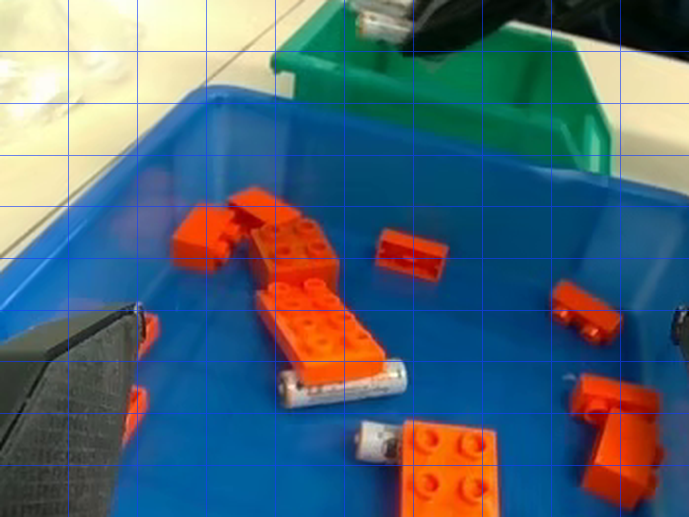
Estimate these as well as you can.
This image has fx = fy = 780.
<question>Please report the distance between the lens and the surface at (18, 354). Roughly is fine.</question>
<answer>about 76 millimeters</answer>
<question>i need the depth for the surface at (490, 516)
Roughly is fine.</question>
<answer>about 238 millimeters</answer>
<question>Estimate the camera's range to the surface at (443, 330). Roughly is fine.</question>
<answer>about 331 millimeters</answer>
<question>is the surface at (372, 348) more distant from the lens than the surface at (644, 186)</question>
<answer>no</answer>
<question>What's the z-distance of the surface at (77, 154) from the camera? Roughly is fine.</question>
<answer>about 415 millimeters</answer>
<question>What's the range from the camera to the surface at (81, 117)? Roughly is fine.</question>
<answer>about 448 millimeters</answer>
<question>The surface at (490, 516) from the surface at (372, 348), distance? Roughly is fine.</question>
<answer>about 74 millimeters</answer>
